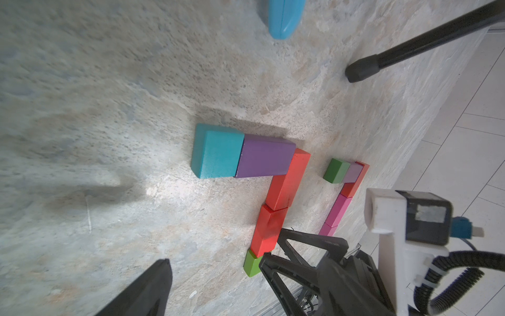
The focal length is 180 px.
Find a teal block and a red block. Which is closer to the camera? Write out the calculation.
Teal block: pixel (218, 141), depth ≈ 10.7 cm
Red block: pixel (284, 184), depth ≈ 17.0 cm
Compare the depths: 10.7 < 17.0
Closer to the camera: teal block
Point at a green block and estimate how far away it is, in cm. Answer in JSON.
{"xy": [339, 166], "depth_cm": 23.2}
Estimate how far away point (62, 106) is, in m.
0.07
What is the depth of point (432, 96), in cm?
41.4
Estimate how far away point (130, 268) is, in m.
0.12
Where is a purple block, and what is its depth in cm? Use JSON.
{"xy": [267, 153], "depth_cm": 13.7}
